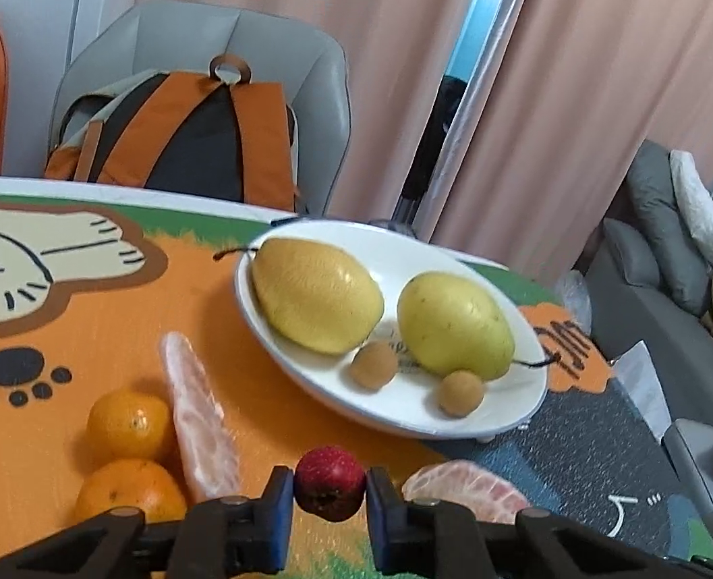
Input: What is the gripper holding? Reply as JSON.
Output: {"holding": "small round dark red fruit"}
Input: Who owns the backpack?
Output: Can't tell from the photo.
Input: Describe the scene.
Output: A gripper is at work over a table with a colorful cartoon-style surface, where fruit is laid out both on a white plate and beside it. Behind the table are a grey chair with a backpack on it, pinkish curtains and a grey sofa.
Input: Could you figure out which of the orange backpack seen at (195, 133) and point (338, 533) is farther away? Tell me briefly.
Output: That's the orange backpack seen at (195, 133).
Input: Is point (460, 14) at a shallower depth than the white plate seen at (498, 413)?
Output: no
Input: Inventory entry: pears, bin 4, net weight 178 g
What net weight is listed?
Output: 178 g
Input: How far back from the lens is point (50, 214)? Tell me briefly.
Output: I'd estimate 35.4 centimeters.
